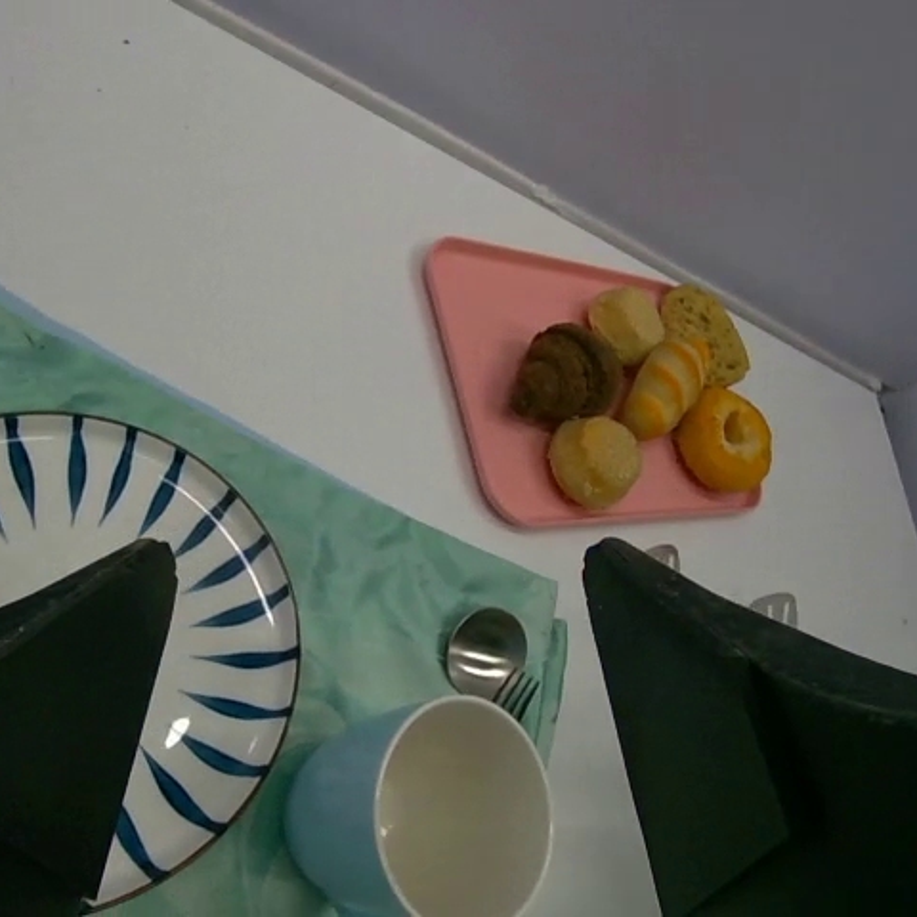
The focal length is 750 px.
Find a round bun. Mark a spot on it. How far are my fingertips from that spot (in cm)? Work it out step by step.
Where the fingertips would meet: pixel (379, 551), depth: about 14.9 cm
Round bun: pixel (595, 461), depth: about 48.5 cm
Forward = object depth - fingertip depth = 48.5 - 14.9 = 33.6 cm
Right of the fingertips: about 12.7 cm
Down from the fingertips: about -2.1 cm
Distance = sqrt(forward^2 + right^2 + down^2) = sqrt(33.6^2 + 12.7^2 + (-2.1)^2) = 36.0 cm
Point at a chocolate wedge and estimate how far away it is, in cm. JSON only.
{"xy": [566, 375], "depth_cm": 49.9}
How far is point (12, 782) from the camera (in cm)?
8.8
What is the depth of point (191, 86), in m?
0.478
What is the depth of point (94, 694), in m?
0.110
